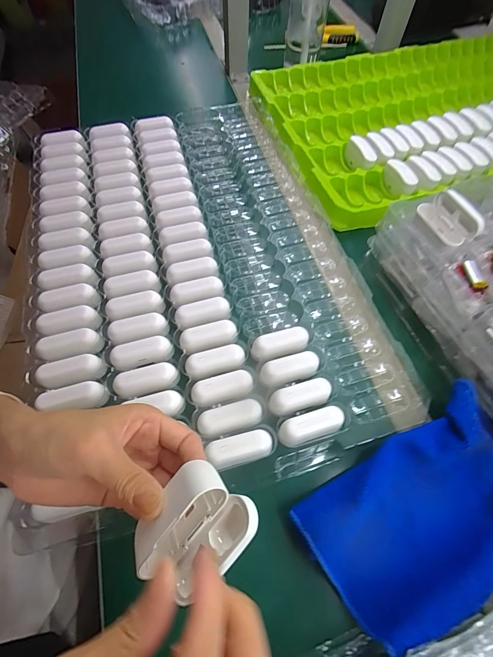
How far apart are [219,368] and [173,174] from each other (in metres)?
0.310

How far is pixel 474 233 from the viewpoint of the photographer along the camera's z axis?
32.0 cm

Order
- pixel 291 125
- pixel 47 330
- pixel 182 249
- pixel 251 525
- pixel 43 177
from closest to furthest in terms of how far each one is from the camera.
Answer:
pixel 251 525 < pixel 47 330 < pixel 182 249 < pixel 43 177 < pixel 291 125

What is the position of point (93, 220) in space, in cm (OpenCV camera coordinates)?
(-21.0, -14.9, 41.9)

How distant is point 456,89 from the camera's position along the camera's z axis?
0.556m

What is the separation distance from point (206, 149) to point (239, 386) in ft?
1.381

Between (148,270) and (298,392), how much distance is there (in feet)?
0.754

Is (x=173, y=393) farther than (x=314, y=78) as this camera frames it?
No

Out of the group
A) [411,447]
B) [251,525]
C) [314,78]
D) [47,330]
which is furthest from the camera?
[314,78]

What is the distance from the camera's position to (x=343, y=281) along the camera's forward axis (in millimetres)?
383

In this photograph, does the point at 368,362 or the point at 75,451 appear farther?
the point at 368,362

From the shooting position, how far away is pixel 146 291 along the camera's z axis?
0.355 metres

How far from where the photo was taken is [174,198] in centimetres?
42.8

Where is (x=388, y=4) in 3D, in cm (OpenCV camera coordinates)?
(26.4, -60.1, 56.5)

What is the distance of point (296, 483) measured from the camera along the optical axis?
0.962 ft

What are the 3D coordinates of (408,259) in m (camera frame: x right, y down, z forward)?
(0.193, -0.083, 0.364)

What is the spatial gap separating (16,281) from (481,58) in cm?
123.5

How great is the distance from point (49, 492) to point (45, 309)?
223 mm

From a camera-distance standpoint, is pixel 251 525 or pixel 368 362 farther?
pixel 368 362

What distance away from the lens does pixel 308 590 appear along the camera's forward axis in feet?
0.854

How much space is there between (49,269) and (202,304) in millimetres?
194

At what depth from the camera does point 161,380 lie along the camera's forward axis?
1.018ft

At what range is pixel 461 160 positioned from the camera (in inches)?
18.48
